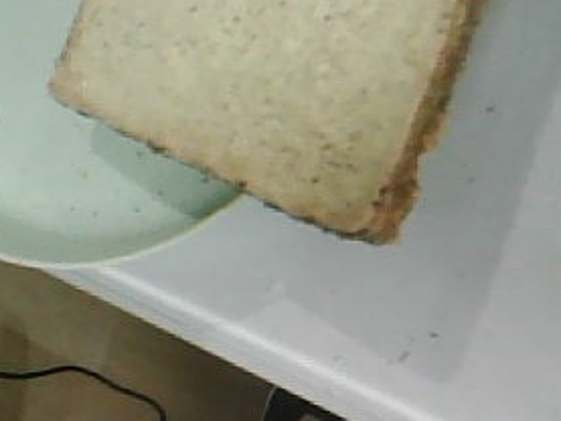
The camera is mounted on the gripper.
(1) Tell me how far into the scene pixel <98, 343> sits, measured from the camera. (in meters) Answer in a sentence.
Solution: The picture puts pixel <98, 343> at a depth of 1.292 m.
(2) I want to know how far pixel <406, 363> is from pixel <1, 29>. (in meters) Answer in a sentence.
Solution: The distance separating pixel <406, 363> and pixel <1, 29> is roughly 0.155 m.
(3) Which is the more distant of pixel <197, 100> and pixel <71, 231>? Answer in a sentence.
Solution: Of pixel <197, 100> and pixel <71, 231>, the camera is farther from pixel <71, 231>.
